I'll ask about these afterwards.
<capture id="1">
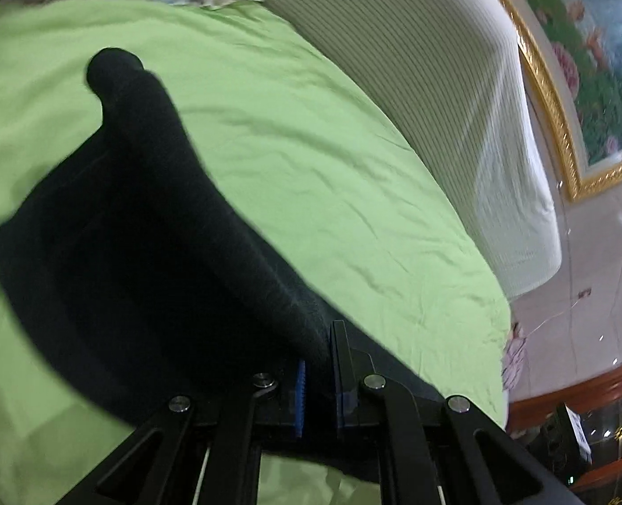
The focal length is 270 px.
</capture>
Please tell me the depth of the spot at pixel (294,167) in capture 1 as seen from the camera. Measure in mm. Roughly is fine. 305mm.
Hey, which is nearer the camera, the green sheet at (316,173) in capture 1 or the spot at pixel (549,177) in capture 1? The green sheet at (316,173) in capture 1.
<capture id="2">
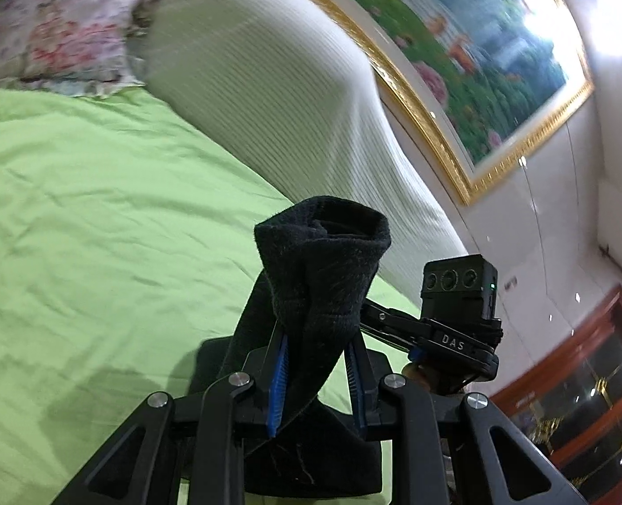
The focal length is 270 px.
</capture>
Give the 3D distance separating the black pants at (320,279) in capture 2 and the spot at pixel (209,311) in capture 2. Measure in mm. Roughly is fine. 301mm.
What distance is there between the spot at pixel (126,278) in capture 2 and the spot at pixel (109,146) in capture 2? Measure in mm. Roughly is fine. 237mm.
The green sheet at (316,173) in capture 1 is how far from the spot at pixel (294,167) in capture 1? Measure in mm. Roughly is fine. 34mm.
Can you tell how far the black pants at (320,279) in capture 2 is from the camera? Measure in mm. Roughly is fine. 89mm.
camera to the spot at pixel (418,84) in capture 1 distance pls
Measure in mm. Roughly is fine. 422mm.
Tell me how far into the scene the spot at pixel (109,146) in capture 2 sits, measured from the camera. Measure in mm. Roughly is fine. 336mm.
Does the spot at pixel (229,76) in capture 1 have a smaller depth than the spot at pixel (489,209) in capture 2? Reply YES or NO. YES.
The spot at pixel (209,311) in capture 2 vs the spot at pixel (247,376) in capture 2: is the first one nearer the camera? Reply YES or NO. NO.
